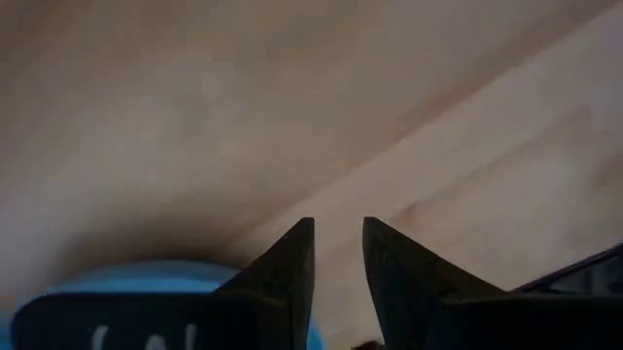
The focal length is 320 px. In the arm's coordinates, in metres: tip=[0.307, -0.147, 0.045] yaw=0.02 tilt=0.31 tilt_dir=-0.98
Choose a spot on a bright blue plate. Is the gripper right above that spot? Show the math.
Bright blue plate: at (147, 277)
Spot straight below the gripper: (315, 151)
Offset right in the picture ≈ -0.088 m
Offset up in the picture ≈ -0.051 m
Picture right, in the arm's axes = (cos(yaw), sin(yaw)) = (cos(0.02), sin(0.02)) = (1.000, 0.020)
Picture up, in the arm's axes = (-sin(yaw), cos(yaw)) = (-0.020, 1.000)
Move = offset right × picture right + offset up × picture up = -0.088 × (1.000, 0.020) + (-0.051) × (-0.020, 1.000) = (-0.087, -0.053) m
Target = tip + move = (0.307, -0.147) + (-0.087, -0.053) = (0.220, -0.200) m
Distance to move = √((-0.087)² + (-0.053)²) = 0.102 m
Lined up (within 0.02 m)? 0.102 ≥ 0.02, so no
